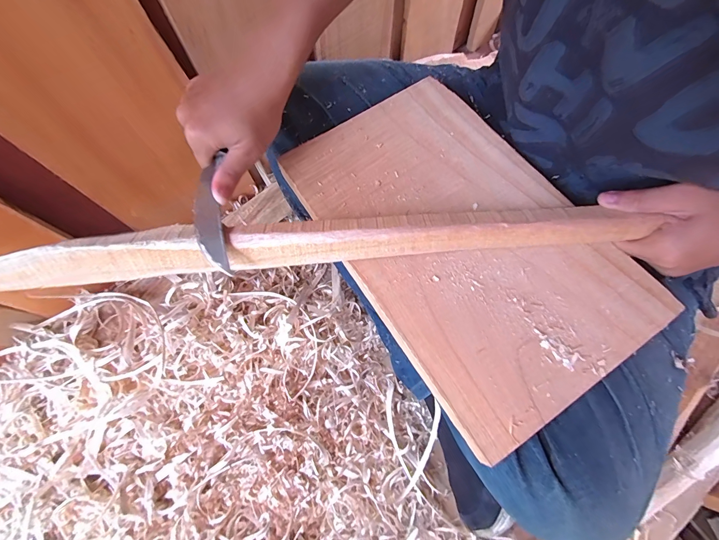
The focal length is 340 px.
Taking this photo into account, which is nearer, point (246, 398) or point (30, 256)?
point (30, 256)

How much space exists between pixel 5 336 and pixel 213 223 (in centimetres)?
40.2

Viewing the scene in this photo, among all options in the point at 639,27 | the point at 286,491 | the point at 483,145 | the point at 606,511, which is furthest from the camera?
the point at 286,491

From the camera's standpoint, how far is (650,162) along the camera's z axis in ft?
0.793

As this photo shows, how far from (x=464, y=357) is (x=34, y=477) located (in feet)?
1.719

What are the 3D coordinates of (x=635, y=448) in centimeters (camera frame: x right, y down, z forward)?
(20.7, 13.3, 25.6)

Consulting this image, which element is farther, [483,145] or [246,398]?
[246,398]

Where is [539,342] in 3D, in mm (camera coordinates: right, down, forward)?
(142, 58, 270)

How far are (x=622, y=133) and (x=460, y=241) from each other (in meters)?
0.132

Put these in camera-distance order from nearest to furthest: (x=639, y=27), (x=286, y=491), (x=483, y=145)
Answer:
1. (x=639, y=27)
2. (x=483, y=145)
3. (x=286, y=491)

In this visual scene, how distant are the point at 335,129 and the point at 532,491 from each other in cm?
36.5

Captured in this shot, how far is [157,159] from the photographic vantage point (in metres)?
0.401

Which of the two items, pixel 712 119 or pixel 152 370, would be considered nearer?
pixel 712 119

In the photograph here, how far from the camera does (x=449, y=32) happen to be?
1.982ft

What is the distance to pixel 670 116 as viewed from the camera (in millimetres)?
216

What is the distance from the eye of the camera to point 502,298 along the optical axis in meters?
0.286

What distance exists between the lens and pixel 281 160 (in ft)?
1.139

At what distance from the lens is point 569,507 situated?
0.239m

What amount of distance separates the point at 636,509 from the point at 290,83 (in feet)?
1.380

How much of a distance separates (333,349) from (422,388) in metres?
0.127

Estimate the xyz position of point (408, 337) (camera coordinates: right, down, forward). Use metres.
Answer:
(0.040, 0.055, 0.277)

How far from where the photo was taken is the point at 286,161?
0.346 meters

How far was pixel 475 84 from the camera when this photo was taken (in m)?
0.423
